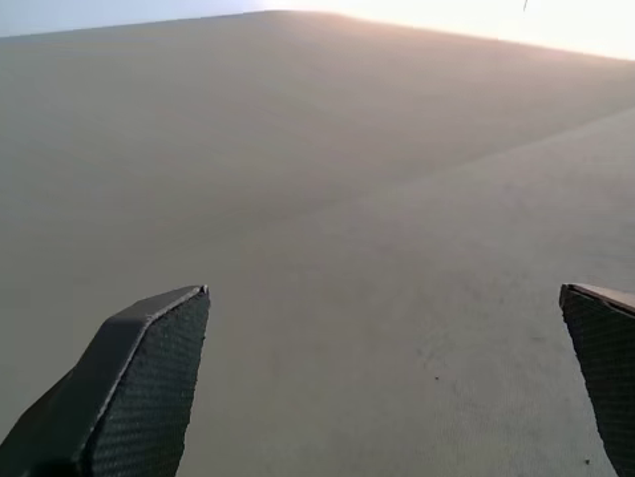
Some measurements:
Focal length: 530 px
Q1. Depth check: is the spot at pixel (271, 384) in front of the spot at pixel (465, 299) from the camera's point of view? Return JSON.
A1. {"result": true}

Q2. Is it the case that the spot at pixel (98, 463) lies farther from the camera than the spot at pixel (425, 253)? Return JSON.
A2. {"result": false}

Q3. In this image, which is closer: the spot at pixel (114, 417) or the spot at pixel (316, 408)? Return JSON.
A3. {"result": "spot at pixel (114, 417)"}

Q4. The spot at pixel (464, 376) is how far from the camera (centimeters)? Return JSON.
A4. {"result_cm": 19.1}

